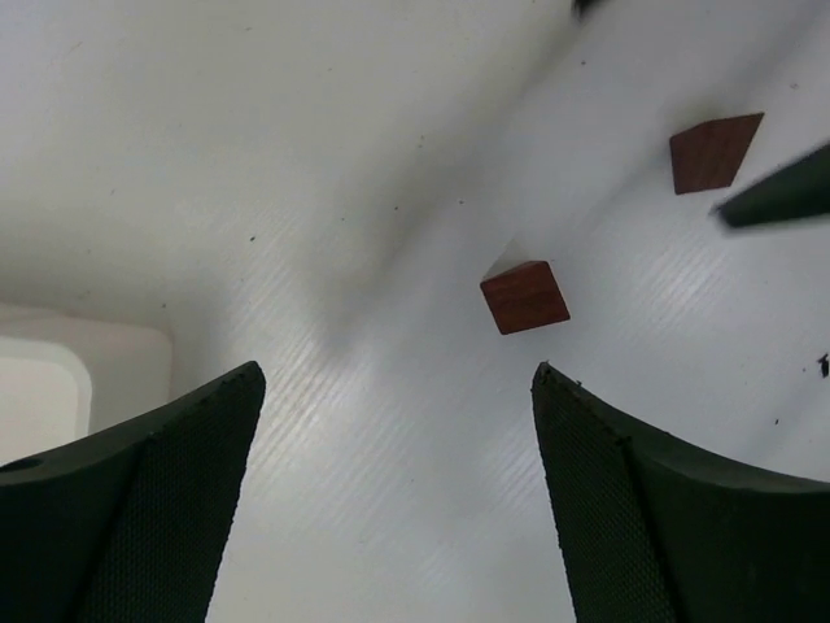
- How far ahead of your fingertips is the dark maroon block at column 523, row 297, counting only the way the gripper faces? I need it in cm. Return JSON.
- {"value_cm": 8.3}
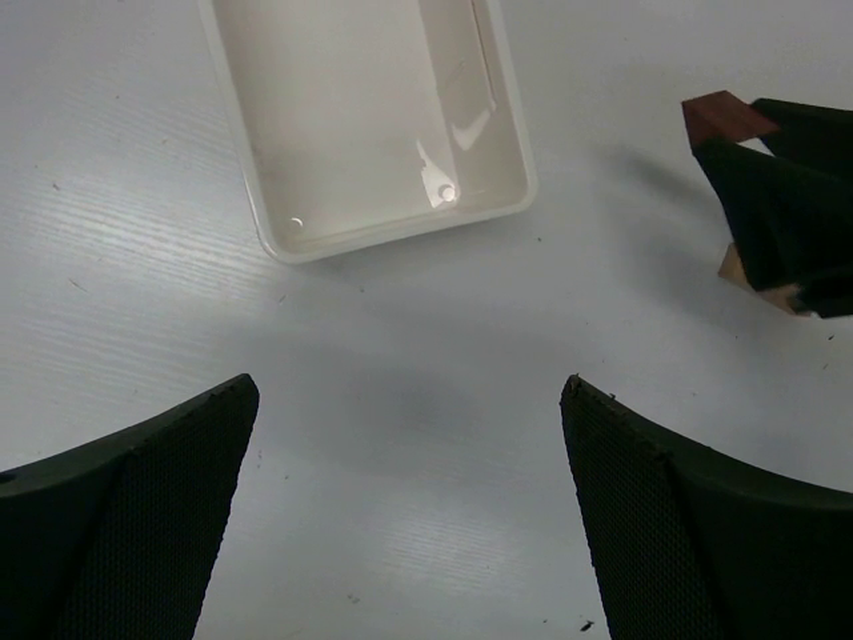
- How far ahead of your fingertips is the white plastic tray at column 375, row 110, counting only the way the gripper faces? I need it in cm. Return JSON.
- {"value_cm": 23.7}
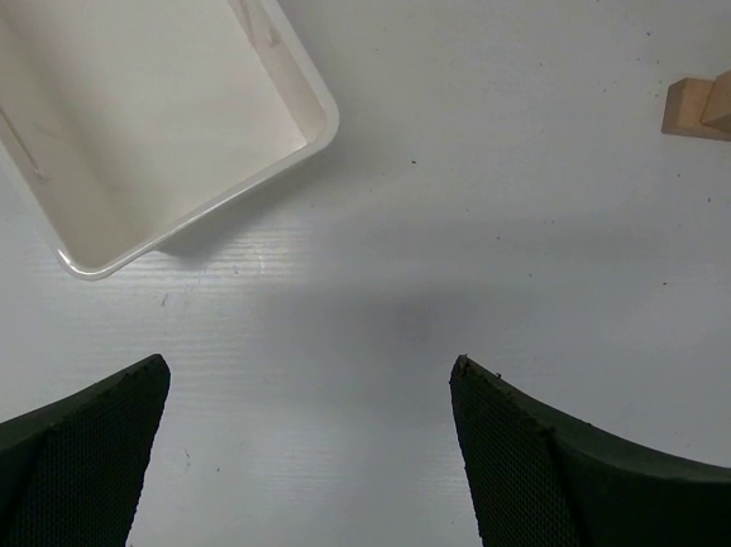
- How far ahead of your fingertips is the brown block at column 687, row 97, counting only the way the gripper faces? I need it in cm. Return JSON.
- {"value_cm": 20.9}
